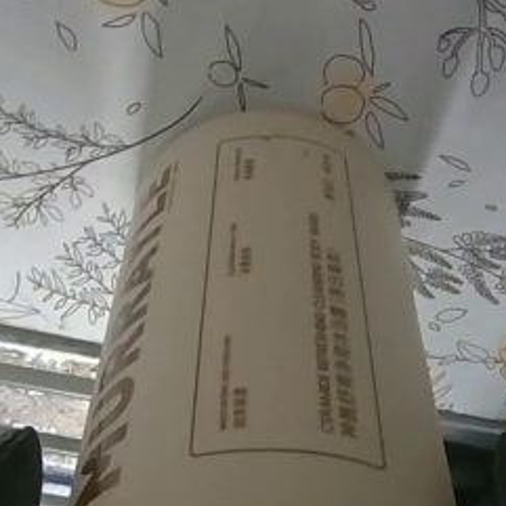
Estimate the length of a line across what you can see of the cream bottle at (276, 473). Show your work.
True size ≈ 5.9 cm
Edges: (78, 473), (446, 473)
Size in pixels = 446 - 78 = 368 px
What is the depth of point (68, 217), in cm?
21.8
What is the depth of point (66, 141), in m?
0.203
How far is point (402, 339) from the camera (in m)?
0.151
